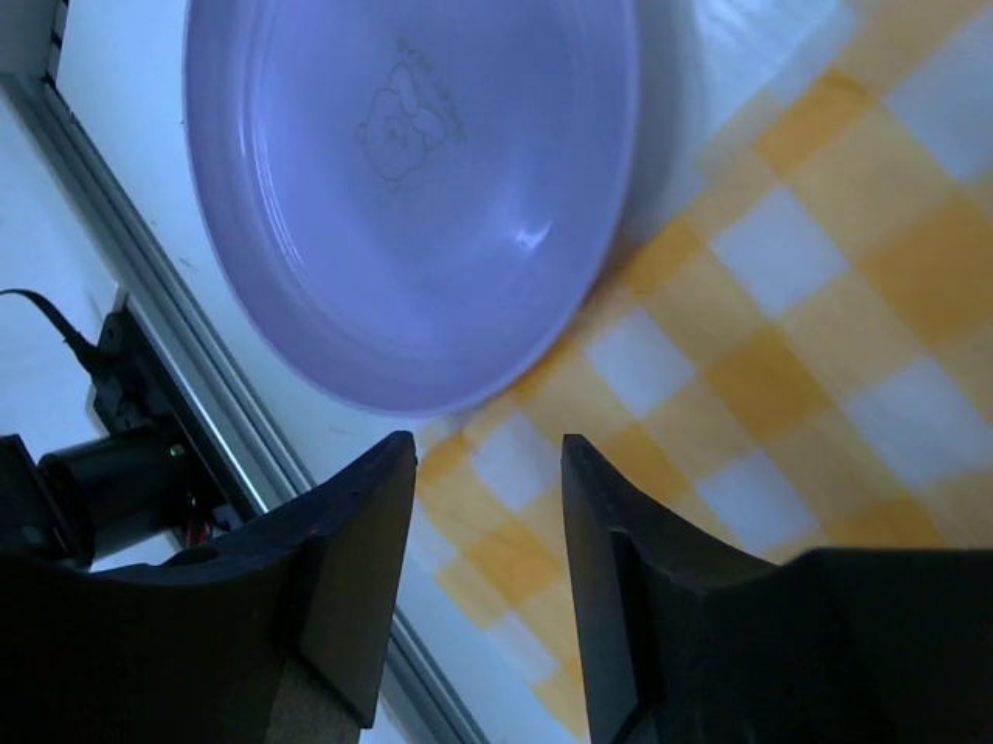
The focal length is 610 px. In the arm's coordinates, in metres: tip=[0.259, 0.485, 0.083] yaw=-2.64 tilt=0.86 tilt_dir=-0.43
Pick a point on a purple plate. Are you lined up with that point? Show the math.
Purple plate: pixel (411, 166)
Going straight down, the gripper lands at: (585, 400)
Offset right in the image ≈ -0.075 m
Offset up in the image ≈ 0.074 m
Image right, in the arm's axes = (cos(yaw), sin(yaw)) = (cos(-2.64), sin(-2.64)) = (-0.877, -0.481)
Image up, in the arm's axes = (-sin(yaw), cos(yaw)) = (0.481, -0.877)
Move = offset right × image right + offset up × image up = -0.075 × (-0.877, -0.481) + 0.074 × (0.481, -0.877) = (0.101, -0.029) m
Goal = tip + move = (0.259, 0.485) + (0.101, -0.029) = (0.360, 0.456) m
Distance to move = √(0.101² + (-0.029)²) = 0.105 m
Lined up (within 0.02 m)? 0.105 ≥ 0.02, so no
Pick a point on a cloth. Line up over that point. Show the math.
Cloth: pixel (781, 368)
Going straight down, the gripper lands at: (585, 400)
Offset right in the image ≈ 0.055 m
Offset up in the image ≈ 0.015 m
Image right, in the arm's axes = (cos(yaw), sin(yaw)) = (cos(-2.64), sin(-2.64)) = (-0.877, -0.481)
Image up, in the arm's axes = (-sin(yaw), cos(yaw)) = (0.481, -0.877)
Move = offset right × image right + offset up × image up = 0.055 × (-0.877, -0.481) + 0.015 × (0.481, -0.877) = (-0.041, -0.040) m
Goal = tip + move = (0.259, 0.485) + (-0.041, -0.040) = (0.218, 0.445) m
Distance to move = √((-0.041)² + (-0.040)²) = 0.057 m
Lined up already (within 0.02 m)? 0.057 ≥ 0.02, so no
